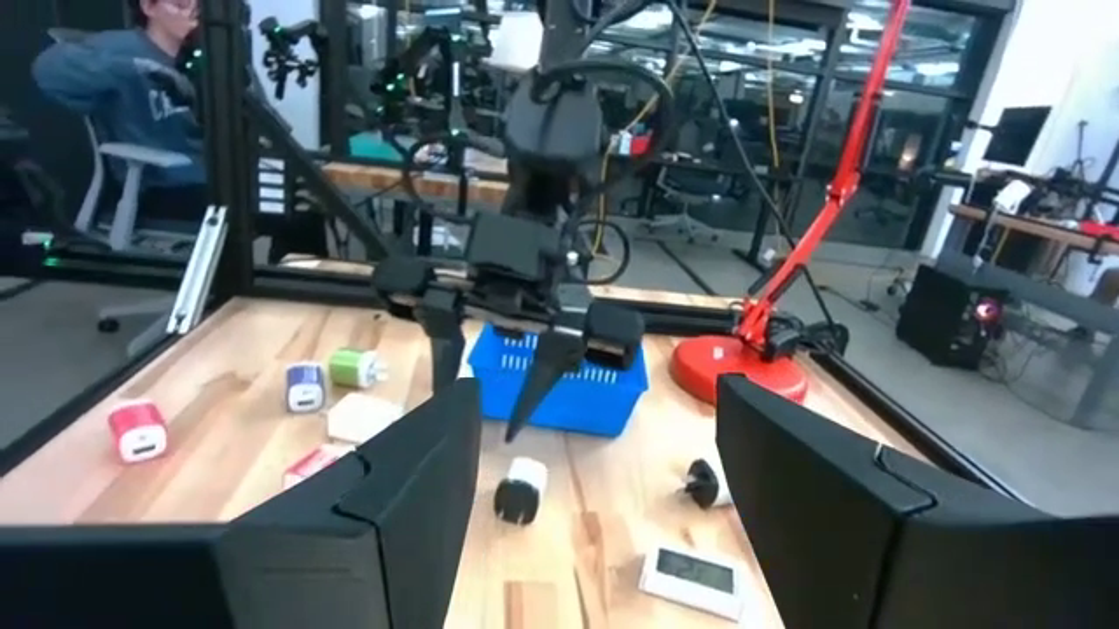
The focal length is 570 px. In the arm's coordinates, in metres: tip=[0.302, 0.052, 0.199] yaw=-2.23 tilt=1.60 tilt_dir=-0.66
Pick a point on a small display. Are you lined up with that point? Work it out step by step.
Small display: pixel (682, 566)
Where the gripper would land if it went straight down: below the picture
Error right in the picture ≈ 0.086 m
Error up in the picture ≈ 0.182 m
Picture right, in the arm's axes = (cos(yaw), sin(yaw)) = (cos(-2.23), sin(-2.23)) = (-0.612, -0.790)
Picture up, in the arm's axes = (-sin(yaw), cos(yaw)) = (0.790, -0.612)
Move = error right * picture right + error up * picture up = 0.086 * (-0.612, -0.790) + 0.182 * (0.790, -0.612) = (0.091, -0.179) m
New position = tip + move = (0.302, 0.052) + (0.091, -0.179) = (0.393, -0.127) m
Distance to move = sqrt(0.091^2 + (-0.179)^2) = 0.201 m
Lined up (within 0.02 m)? 0.201 >= 0.02, so no
